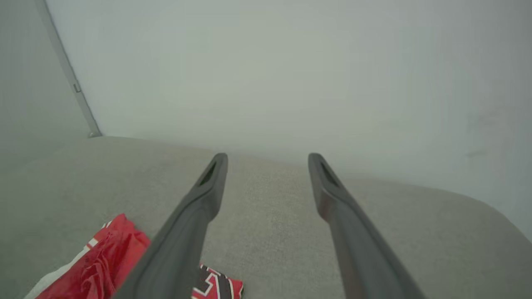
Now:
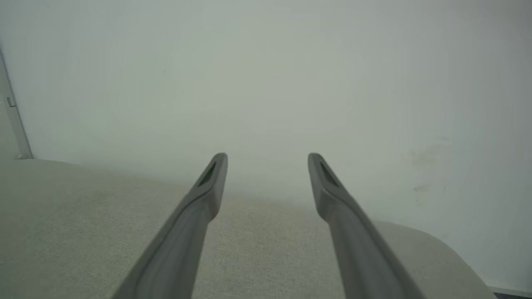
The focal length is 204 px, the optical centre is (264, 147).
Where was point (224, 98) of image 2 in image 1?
[262, 67]
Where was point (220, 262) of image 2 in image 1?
[272, 220]
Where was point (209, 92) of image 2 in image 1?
[247, 62]
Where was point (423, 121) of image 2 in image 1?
[485, 77]
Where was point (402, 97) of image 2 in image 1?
[462, 51]
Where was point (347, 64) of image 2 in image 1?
[396, 17]
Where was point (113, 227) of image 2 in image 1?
[181, 191]
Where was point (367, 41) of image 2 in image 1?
out of view
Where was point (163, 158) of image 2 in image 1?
[209, 128]
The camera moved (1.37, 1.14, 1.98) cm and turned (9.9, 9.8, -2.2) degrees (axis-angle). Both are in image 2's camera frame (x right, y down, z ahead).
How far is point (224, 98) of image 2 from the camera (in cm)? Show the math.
In image 1: (262, 67)
Lens distortion: small
Corrected for the turn = (262, 67) rotated by (-9.9, -9.8, 2.2) degrees = (230, 104)
Disparity in x = 230 − 224 = 6 px, too small to triangulate
Estimated depth ≈ 56.2 cm
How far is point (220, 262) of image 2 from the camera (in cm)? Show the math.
In image 1: (272, 220)
Lens distortion: small
Corrected for the turn = (272, 220) rotated by (-9.9, -9.8, 2.2) degrees = (232, 263)
Disparity in x = 232 − 220 = 12 px
Pixels from centre = 232 − 264 = -32 px
Depth = (focal length × move right − pixels from centre × move ahead) / disparity = (204 × 1.37 − (-32) × 1.98) / 12 = (279.48 − (-63.36)) / 12 = 342.84 / 12 = 28.6 cm
